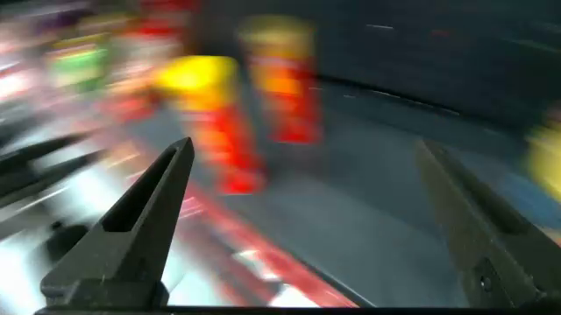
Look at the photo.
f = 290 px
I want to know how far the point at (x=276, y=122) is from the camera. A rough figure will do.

55 centimetres

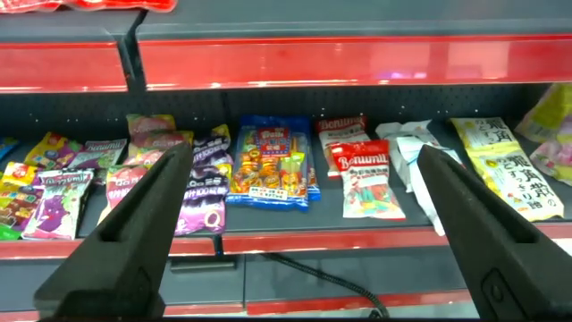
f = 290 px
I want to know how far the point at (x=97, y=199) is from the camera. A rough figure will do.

56 centimetres

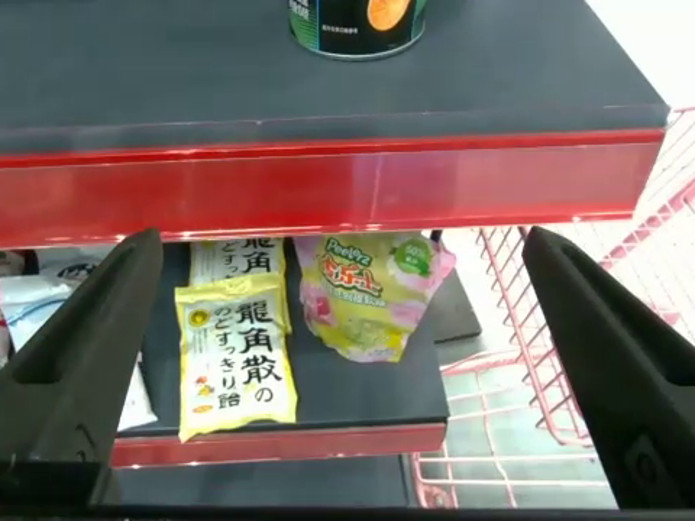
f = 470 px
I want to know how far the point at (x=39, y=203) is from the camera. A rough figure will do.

21 centimetres

